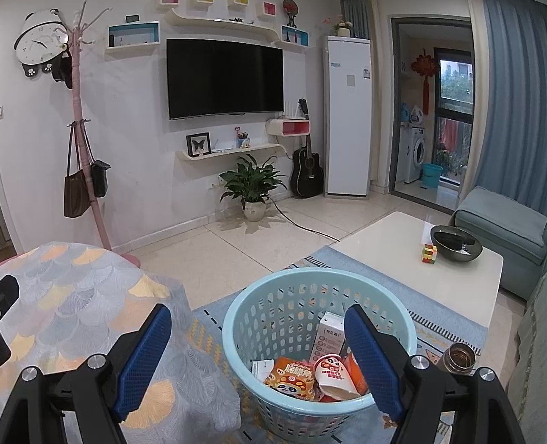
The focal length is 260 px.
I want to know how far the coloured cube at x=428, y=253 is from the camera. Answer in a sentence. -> Along the camera's viewing axis, the coloured cube at x=428, y=253 is 0.896 m out.
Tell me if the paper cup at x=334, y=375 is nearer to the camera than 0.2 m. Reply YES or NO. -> NO.
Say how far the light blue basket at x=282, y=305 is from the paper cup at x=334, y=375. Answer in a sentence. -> The segment joining the light blue basket at x=282, y=305 and the paper cup at x=334, y=375 has a length of 0.161 m.
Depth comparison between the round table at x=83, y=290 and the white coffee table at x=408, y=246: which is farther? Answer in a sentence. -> For the round table at x=83, y=290 versus the white coffee table at x=408, y=246, the deeper object is the white coffee table.
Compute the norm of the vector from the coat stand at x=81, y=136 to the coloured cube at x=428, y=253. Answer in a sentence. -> The Euclidean distance from the coat stand at x=81, y=136 to the coloured cube at x=428, y=253 measures 1.828 m.
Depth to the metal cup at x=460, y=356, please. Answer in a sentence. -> The metal cup at x=460, y=356 appears at a camera distance of 0.321 m.
